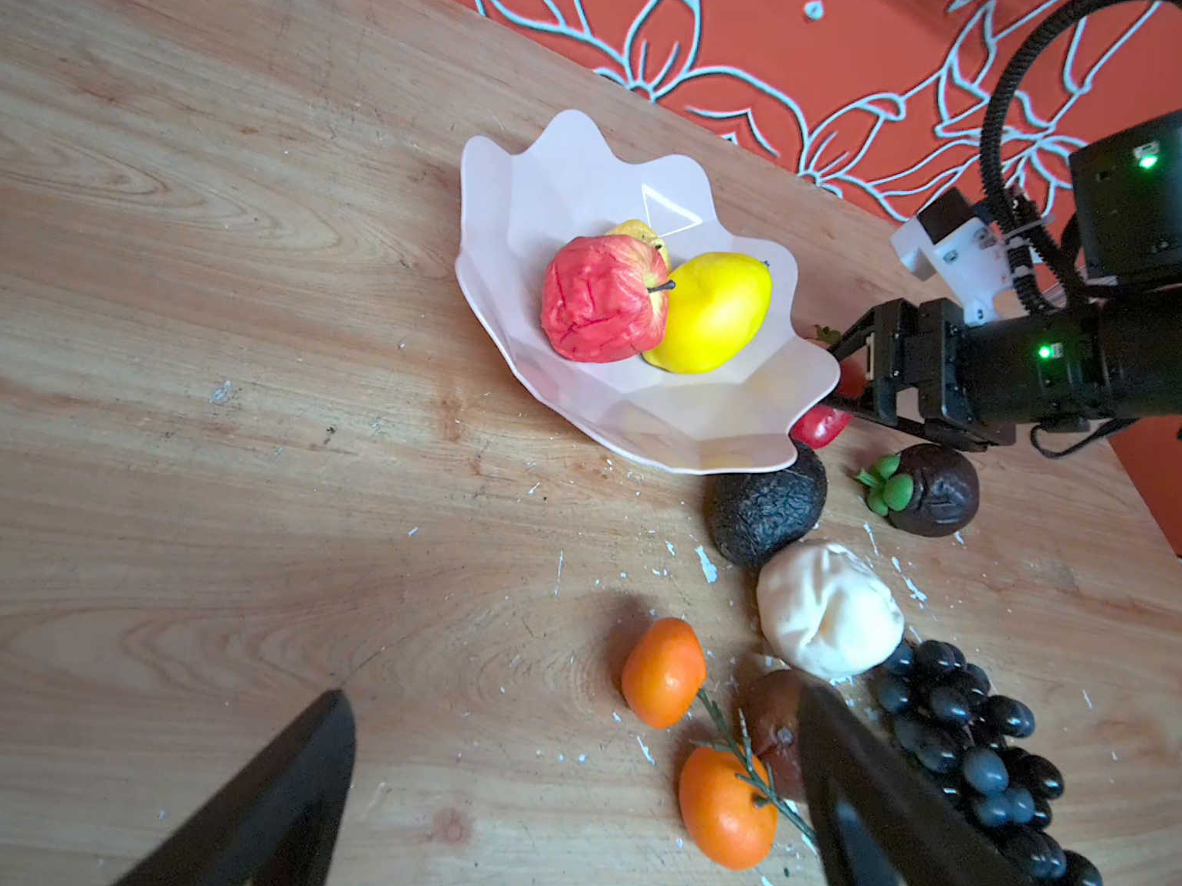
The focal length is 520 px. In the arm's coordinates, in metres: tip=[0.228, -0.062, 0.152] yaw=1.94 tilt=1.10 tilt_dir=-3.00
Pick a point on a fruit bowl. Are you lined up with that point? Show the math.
Fruit bowl: pixel (692, 424)
Where the gripper would land if it went straight down: (424, 754)
Gap right in the image ≈ 0.135 m
Gap up in the image ≈ 0.163 m
Image right, in the arm's axes = (cos(yaw), sin(yaw)) = (cos(1.94), sin(1.94)) = (-0.361, 0.933)
Image up, in the arm's axes = (-sin(yaw), cos(yaw)) = (-0.933, -0.361)
Move = gap right * image right + gap up * image up = 0.135 * (-0.361, 0.933) + 0.163 * (-0.933, -0.361) = (-0.201, 0.067) m
Target = tip + move = (0.228, -0.062) + (-0.201, 0.067) = (0.027, 0.005) m
Distance to move = sqrt((-0.201)^2 + 0.067^2) = 0.212 m
Lined up (within 0.02 m)? 0.212 >= 0.02, so no
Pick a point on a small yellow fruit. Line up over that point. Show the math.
Small yellow fruit: pixel (723, 283)
Where the gripper would land if it went straight down: (424, 754)
Gap right in the image ≈ 0.131 m
Gap up in the image ≈ 0.226 m
Image right, in the arm's axes = (cos(yaw), sin(yaw)) = (cos(1.94), sin(1.94)) = (-0.361, 0.933)
Image up, in the arm's axes = (-sin(yaw), cos(yaw)) = (-0.933, -0.361)
Move = gap right * image right + gap up * image up = 0.131 * (-0.361, 0.933) + 0.226 * (-0.933, -0.361) = (-0.258, 0.041) m
Target = tip + move = (0.228, -0.062) + (-0.258, 0.041) = (-0.030, -0.021) m
Distance to move = sqrt((-0.258)^2 + 0.041^2) = 0.261 m
Already lined up (within 0.02 m)? 0.261 >= 0.02, so no
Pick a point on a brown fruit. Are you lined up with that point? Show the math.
Brown fruit: pixel (769, 704)
Where the gripper would land if it went straight down: (424, 754)
Gap right in the image ≈ 0.149 m
Gap up in the image ≈ 0.020 m
Image right, in the arm's axes = (cos(yaw), sin(yaw)) = (cos(1.94), sin(1.94)) = (-0.361, 0.933)
Image up, in the arm's axes = (-sin(yaw), cos(yaw)) = (-0.933, -0.361)
Move = gap right * image right + gap up * image up = 0.149 * (-0.361, 0.933) + 0.020 * (-0.933, -0.361) = (-0.072, 0.132) m
Target = tip + move = (0.228, -0.062) + (-0.072, 0.132) = (0.156, 0.070) m
Distance to move = sqrt((-0.072)^2 + 0.132^2) = 0.150 m
Lined up (within 0.02 m)? 0.150 >= 0.02, so no
